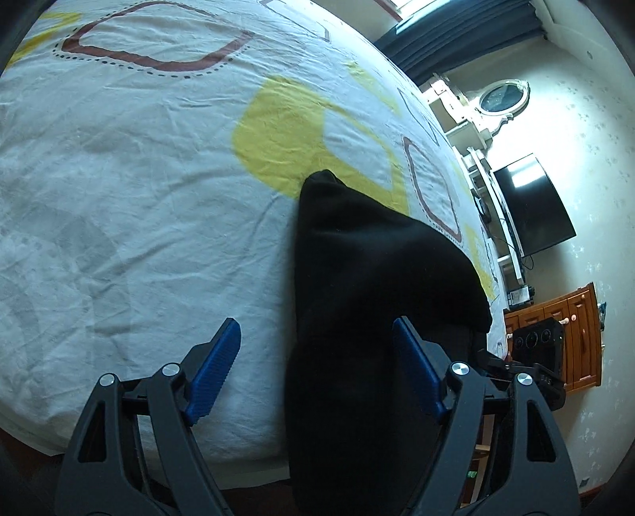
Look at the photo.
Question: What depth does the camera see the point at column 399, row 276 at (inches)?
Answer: 5.8 in

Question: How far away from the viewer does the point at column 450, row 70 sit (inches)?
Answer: 80.3 in

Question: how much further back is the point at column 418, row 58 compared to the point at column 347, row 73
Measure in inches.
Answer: 61.8 in

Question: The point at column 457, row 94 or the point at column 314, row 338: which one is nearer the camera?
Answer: the point at column 314, row 338

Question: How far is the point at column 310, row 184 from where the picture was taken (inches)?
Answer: 7.3 in

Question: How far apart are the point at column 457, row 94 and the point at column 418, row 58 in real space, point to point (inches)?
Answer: 24.8 in

